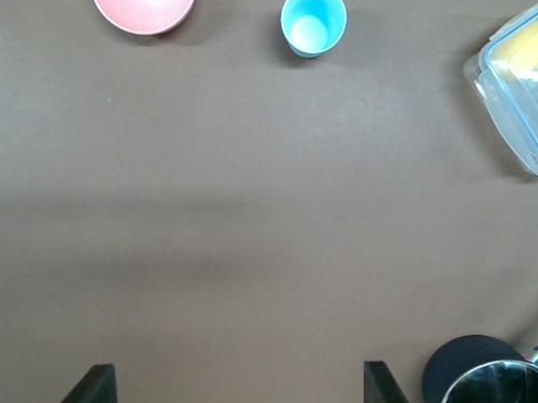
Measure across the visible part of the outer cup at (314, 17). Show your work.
Actual span ≈ 8.2 cm
Edge pixels: (284, 33), (343, 3)
Span in pixels = √((343 - 284)² + (33 - 3)²) = 66 px
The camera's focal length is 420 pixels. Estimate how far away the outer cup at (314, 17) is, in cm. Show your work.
Depth = focal length · actual span / span in pixels = 420 · 8.2 / 66 = 52.2 cm
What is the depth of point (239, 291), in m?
0.627
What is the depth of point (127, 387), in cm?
65.8
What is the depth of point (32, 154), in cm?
60.0
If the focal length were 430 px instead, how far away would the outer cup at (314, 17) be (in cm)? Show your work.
Depth = focal length · actual span / span in pixels = 430 · 8.2 / 66 = 53.4 cm
